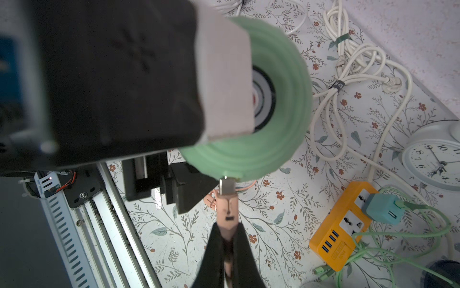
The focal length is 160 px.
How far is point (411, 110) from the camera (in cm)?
37.6
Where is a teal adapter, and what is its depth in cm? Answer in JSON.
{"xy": [384, 208], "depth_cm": 25.8}
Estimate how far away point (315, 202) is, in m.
0.33
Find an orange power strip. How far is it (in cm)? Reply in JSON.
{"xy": [340, 231], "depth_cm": 29.1}
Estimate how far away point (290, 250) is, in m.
0.31
